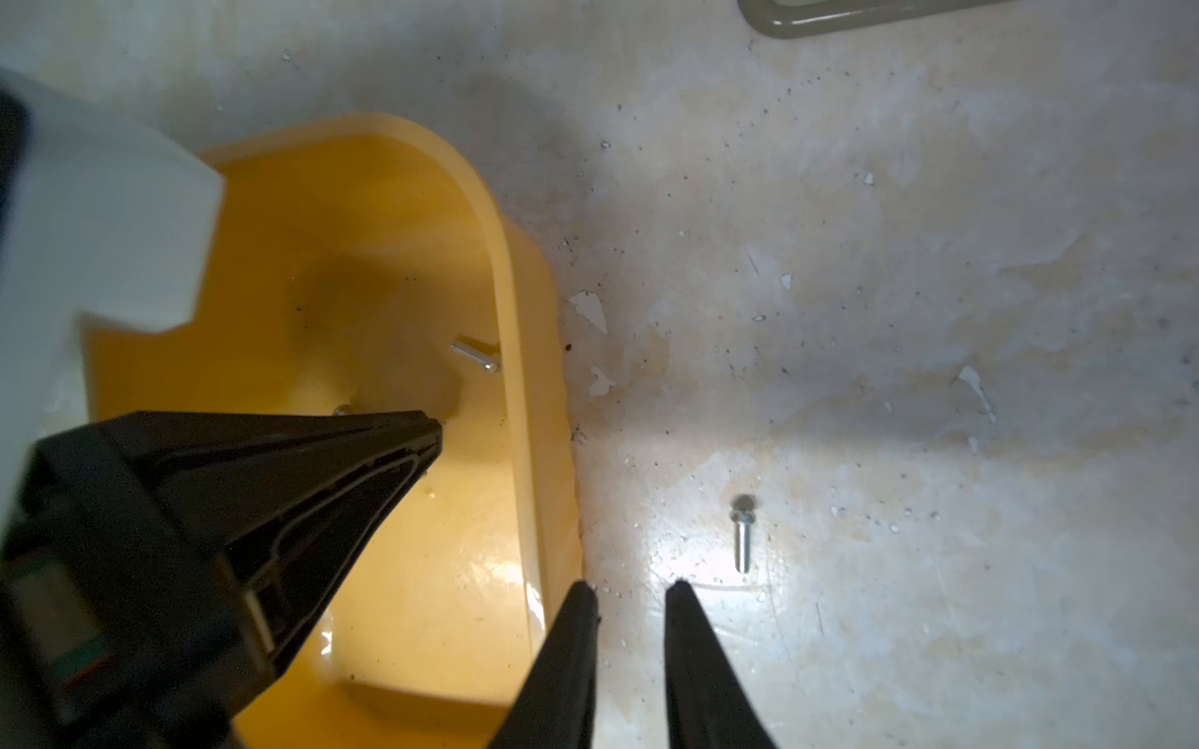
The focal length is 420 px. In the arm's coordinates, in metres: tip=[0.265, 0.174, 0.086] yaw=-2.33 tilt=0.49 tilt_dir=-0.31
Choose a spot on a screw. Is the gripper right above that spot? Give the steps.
Screw: at (743, 505)
Going straight down, the gripper lands at: (608, 609)
Offset right in the image: about 0.036 m
Offset up in the image: about 0.000 m
Image right, in the arm's axes = (cos(yaw), sin(yaw)) = (cos(-2.33), sin(-2.33)) = (-0.688, -0.725)
Image up, in the arm's axes = (-sin(yaw), cos(yaw)) = (0.725, -0.688)
Move = offset right * image right + offset up * image up = 0.036 * (-0.688, -0.725) + 0.000 * (0.725, -0.688) = (-0.025, -0.026) m
Target = tip + move = (0.265, 0.174) + (-0.025, -0.026) = (0.240, 0.148) m
Length of the move = sqrt((-0.025)^2 + (-0.026)^2) = 0.036 m
Lined up (within 0.02 m)? 0.036 >= 0.02, so no
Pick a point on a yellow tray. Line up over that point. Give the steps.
Yellow tray: at (368, 261)
Going straight down, the gripper lands at: (608, 609)
Offset right in the image: about -0.128 m
Offset up in the image: about 0.094 m
Image right, in the arm's axes = (cos(yaw), sin(yaw)) = (cos(-2.33), sin(-2.33)) = (-0.688, -0.725)
Image up, in the arm's axes = (-sin(yaw), cos(yaw)) = (0.725, -0.688)
Move = offset right * image right + offset up * image up = -0.128 * (-0.688, -0.725) + 0.094 * (0.725, -0.688) = (0.156, 0.028) m
Target = tip + move = (0.265, 0.174) + (0.156, 0.028) = (0.421, 0.202) m
Length of the move = sqrt(0.156^2 + 0.028^2) = 0.158 m
Lined up already (within 0.02 m)? 0.158 >= 0.02, so no
